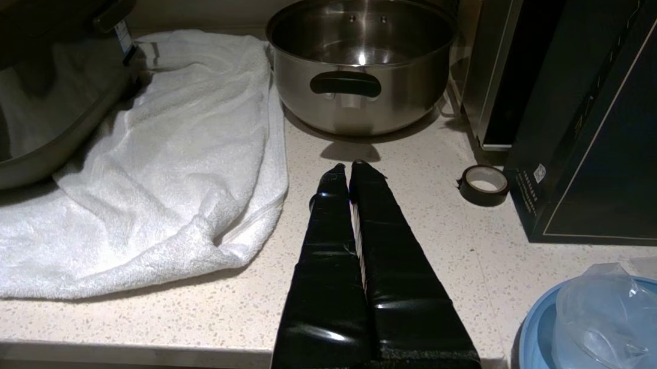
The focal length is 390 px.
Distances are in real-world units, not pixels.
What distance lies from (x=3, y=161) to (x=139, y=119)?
0.194 m

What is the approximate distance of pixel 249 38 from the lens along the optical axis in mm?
702

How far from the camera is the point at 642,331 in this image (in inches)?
11.87

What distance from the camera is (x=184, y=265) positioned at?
34.7 centimetres

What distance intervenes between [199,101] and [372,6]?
1.013ft

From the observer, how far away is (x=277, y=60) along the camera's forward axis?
493 millimetres

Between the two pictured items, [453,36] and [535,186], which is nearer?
[535,186]

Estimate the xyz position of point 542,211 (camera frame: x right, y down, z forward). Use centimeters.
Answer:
(20.8, 2.7, 38.2)

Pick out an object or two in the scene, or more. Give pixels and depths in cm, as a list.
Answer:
- tape roll [483, 185]: 45.4 cm

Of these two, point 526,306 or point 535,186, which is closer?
point 526,306

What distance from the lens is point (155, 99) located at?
589 mm

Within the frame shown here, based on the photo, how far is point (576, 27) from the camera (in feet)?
1.091

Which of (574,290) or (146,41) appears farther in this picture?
(146,41)

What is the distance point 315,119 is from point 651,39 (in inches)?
13.34

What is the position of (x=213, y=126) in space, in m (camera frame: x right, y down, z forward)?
(-0.165, -0.082, 0.546)

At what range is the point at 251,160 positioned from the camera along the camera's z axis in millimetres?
484

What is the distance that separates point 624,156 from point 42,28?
0.573 m

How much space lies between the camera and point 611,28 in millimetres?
292
